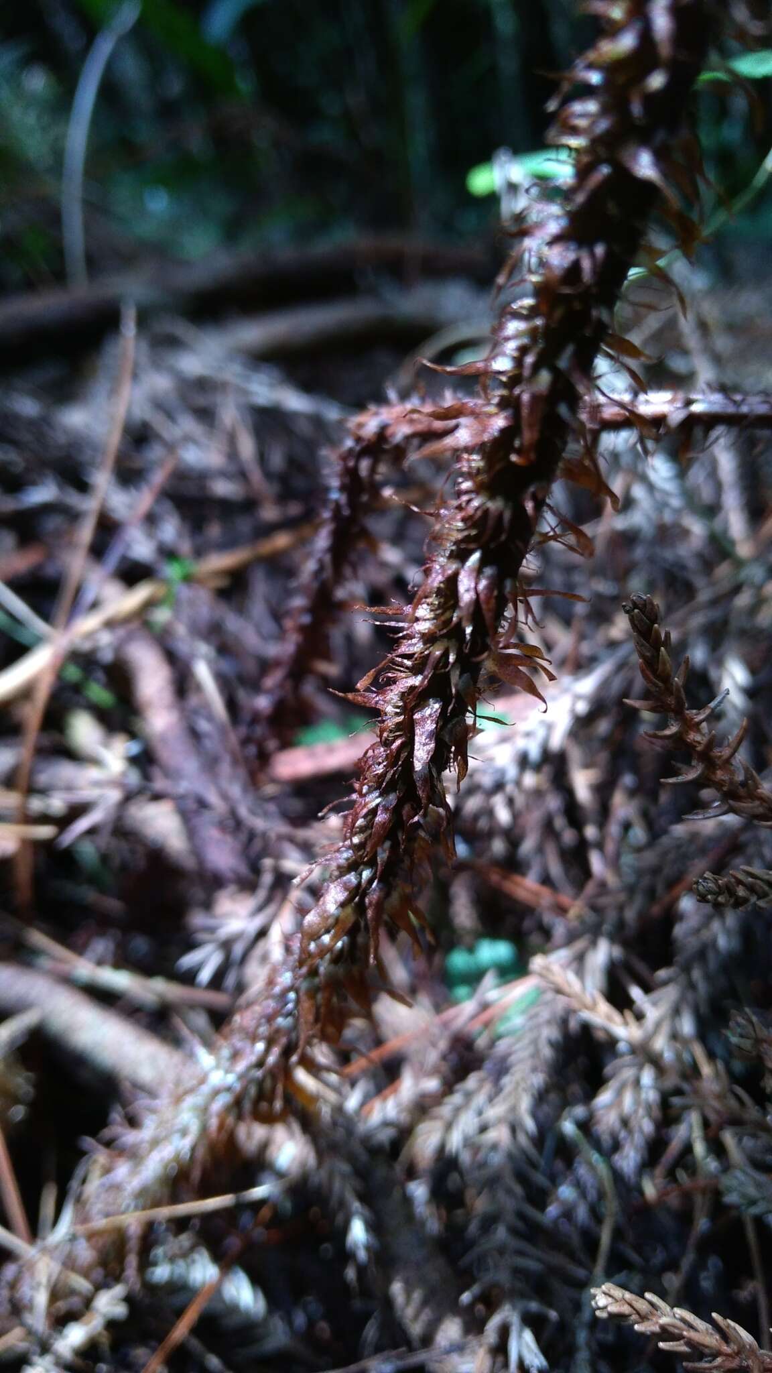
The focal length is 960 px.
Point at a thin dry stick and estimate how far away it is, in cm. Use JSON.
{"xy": [68, 599], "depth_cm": 26.7}
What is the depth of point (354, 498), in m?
0.179
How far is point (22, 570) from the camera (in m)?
0.288
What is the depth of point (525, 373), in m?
0.117
